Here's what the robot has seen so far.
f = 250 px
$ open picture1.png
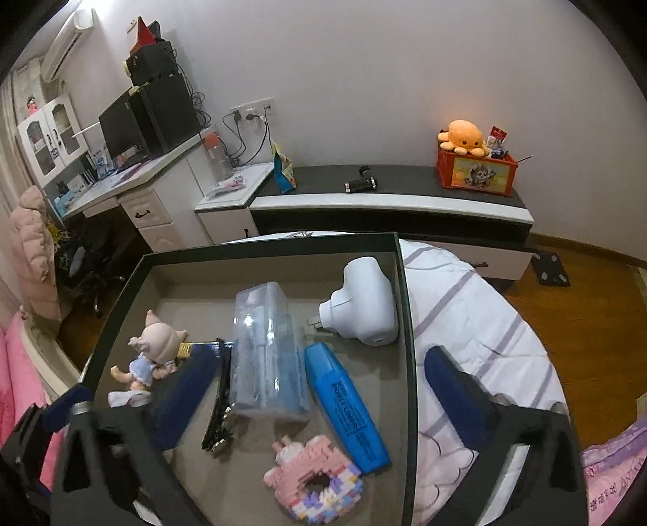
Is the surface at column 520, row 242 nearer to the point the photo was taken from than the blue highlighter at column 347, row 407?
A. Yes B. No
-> B.
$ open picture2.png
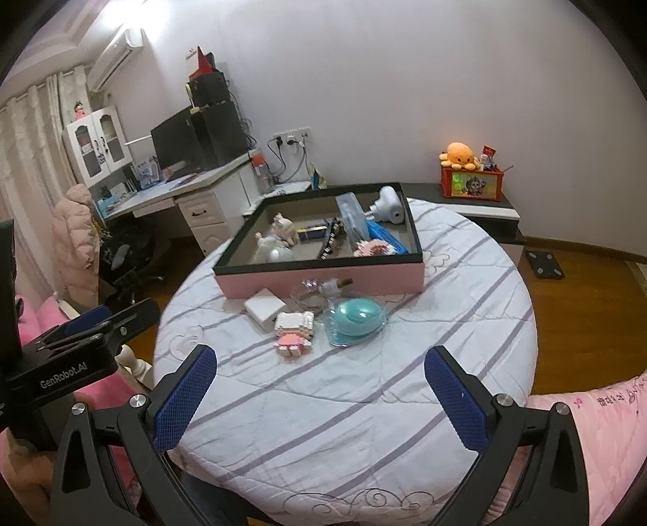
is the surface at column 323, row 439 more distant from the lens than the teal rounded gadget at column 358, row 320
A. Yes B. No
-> B.
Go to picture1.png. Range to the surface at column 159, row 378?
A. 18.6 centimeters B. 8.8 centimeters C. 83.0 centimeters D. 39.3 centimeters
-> A.
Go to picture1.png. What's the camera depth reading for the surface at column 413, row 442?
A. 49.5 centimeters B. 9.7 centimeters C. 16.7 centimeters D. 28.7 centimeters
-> B.
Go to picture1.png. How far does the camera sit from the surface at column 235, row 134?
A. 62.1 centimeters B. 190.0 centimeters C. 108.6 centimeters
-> C.
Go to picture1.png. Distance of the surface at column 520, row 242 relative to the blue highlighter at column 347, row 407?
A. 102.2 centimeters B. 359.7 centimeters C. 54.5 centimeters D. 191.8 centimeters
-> A.
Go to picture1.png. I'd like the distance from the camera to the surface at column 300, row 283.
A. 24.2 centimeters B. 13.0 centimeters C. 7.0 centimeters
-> A.
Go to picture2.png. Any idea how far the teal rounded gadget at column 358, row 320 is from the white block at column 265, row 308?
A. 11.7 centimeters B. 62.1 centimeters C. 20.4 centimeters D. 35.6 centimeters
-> A.
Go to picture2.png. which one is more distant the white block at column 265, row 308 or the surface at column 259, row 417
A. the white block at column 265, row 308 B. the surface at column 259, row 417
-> A.
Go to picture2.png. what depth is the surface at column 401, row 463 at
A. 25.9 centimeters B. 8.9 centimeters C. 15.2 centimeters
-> C.
